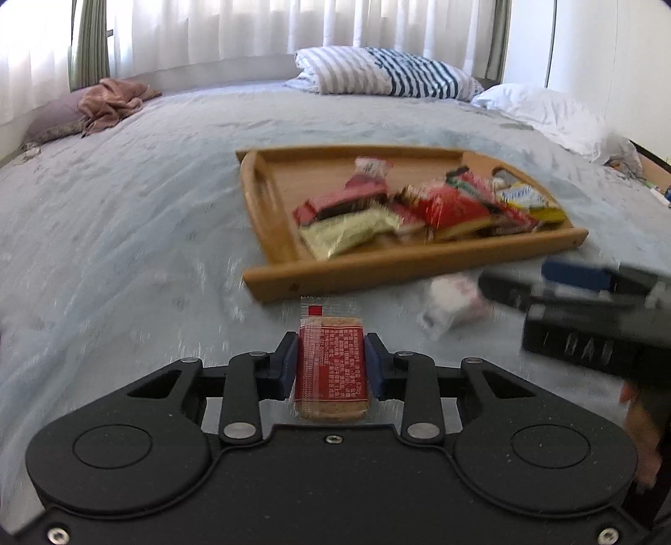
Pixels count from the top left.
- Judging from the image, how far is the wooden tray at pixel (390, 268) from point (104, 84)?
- Measured in 3D, the distance from the wooden tray at pixel (390, 268) to point (104, 84) is 141.7 centimetres.
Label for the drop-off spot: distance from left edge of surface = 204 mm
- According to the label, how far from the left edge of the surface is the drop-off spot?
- 204 mm
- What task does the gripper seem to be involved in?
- Moving packaged snacks
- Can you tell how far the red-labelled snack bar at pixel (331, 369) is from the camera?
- The red-labelled snack bar at pixel (331, 369) appears at a camera distance of 13.0 centimetres.
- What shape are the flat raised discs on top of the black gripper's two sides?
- They are oval, like circles seen at an angle.
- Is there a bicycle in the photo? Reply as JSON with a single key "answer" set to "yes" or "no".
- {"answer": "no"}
